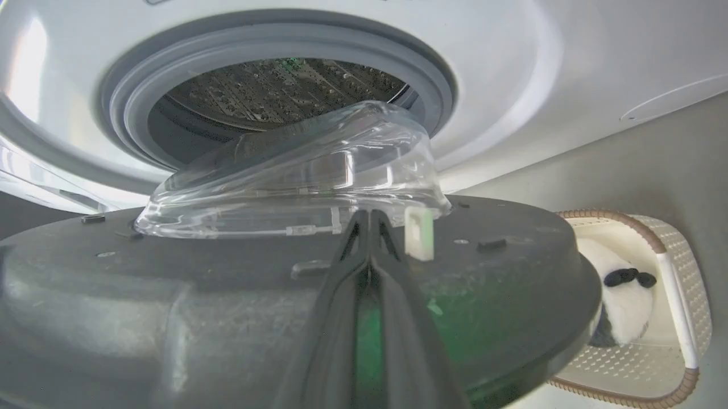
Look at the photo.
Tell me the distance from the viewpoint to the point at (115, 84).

17.2 centimeters.

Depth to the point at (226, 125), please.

40.1 centimeters.

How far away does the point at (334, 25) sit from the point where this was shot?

16.0 centimeters.

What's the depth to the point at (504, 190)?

61.8 centimeters.

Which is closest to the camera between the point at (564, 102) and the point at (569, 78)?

The point at (569, 78).

